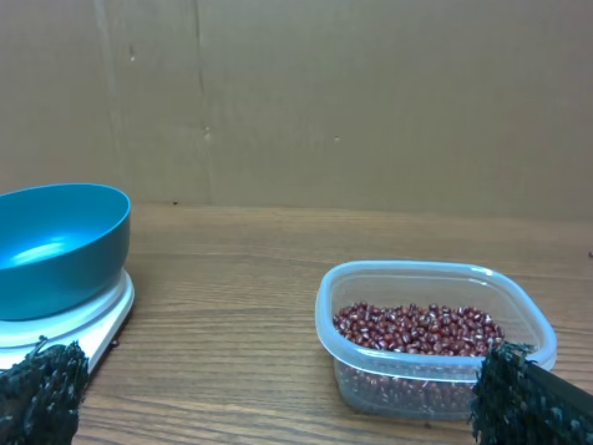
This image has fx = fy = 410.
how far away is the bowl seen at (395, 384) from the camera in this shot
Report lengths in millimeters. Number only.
260

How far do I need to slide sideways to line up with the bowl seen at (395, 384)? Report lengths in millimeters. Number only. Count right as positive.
+70

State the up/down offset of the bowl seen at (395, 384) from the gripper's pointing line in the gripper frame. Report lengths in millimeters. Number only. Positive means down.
+134

